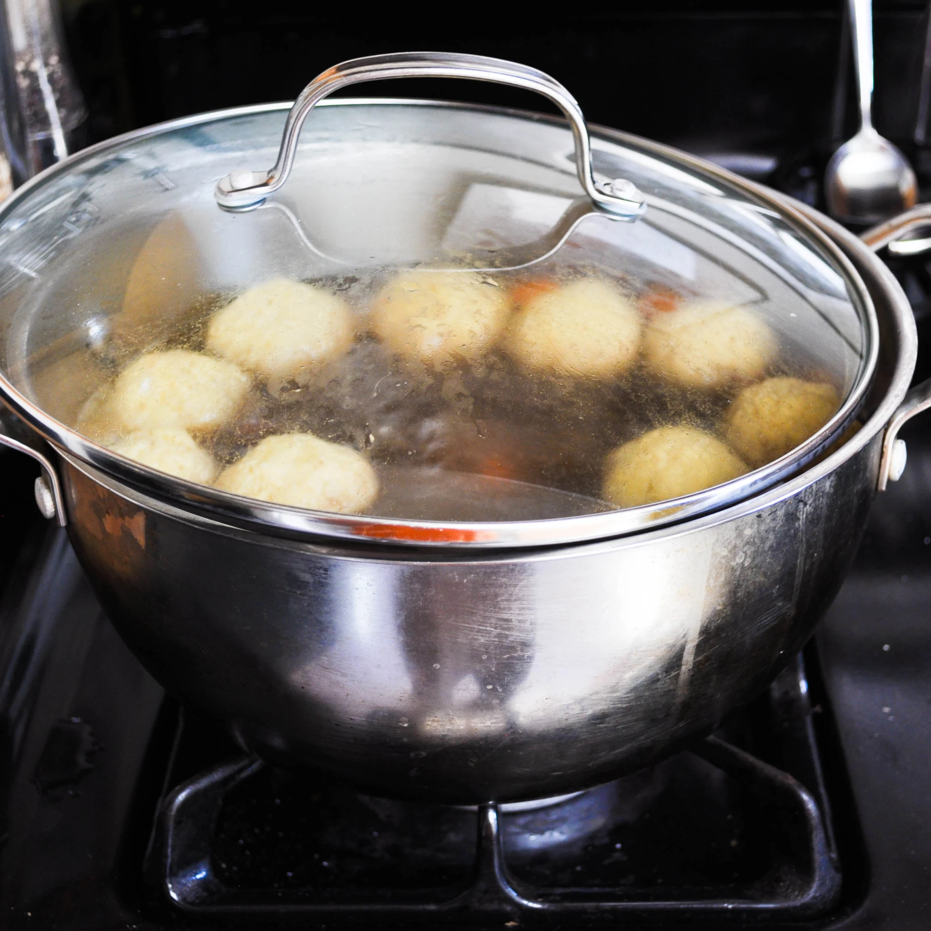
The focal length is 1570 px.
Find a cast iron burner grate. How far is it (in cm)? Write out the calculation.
Pixel: (523, 848)
Edge pixels: (151, 862), (830, 825)
Span in pixels = sqrt((830 - 151)^2 + (862 - 825)^2) = 680 px
Actual span: about 23.8 cm
Depth = focal length * actual span / span in pixels = 1570 * 23.8 / 680 = 55.0 cm
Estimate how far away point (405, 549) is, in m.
0.423
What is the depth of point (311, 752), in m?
0.475
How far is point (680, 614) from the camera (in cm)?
44.3
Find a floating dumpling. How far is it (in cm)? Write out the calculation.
Pixel: (302, 474)
Edge pixels: (222, 472), (377, 481)
Span in pixels = sqrt((377 - 222)^2 + (481 - 472)^2) = 155 px
Actual span: about 4.4 cm
Depth = focal length * actual span / span in pixels = 1570 * 4.4 / 155 = 44.6 cm
